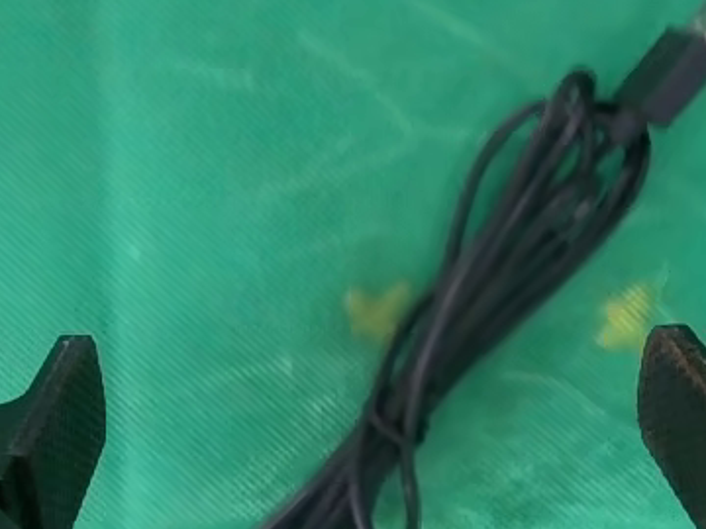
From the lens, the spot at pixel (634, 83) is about 7.4in away.
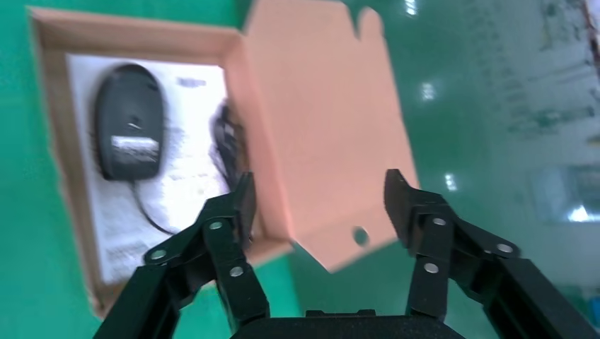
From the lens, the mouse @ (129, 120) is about 10.7in away.
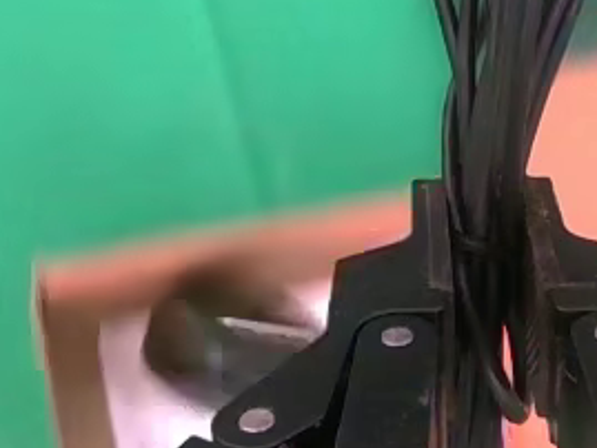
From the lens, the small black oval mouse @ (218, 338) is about 14.0in away.
